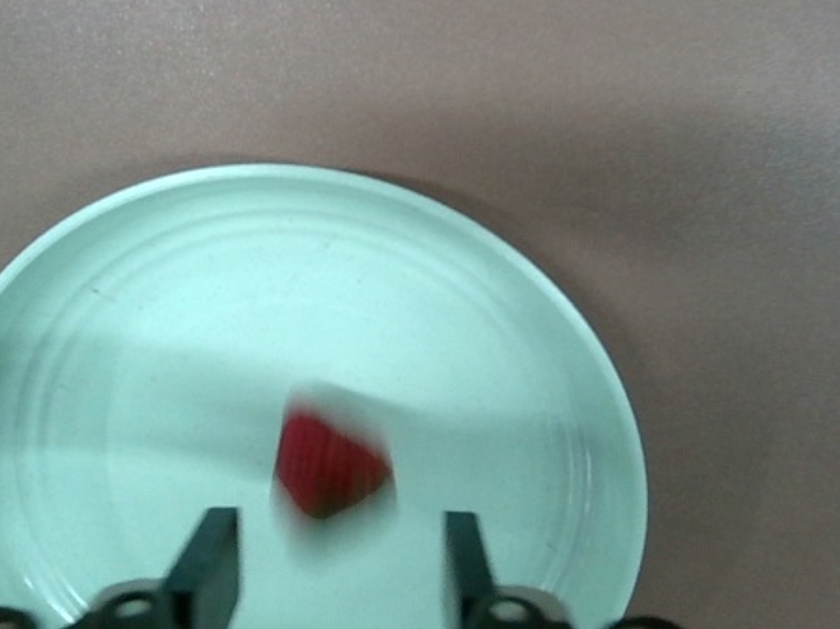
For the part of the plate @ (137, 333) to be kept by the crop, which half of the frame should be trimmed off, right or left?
right
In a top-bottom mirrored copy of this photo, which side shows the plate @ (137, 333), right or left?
left
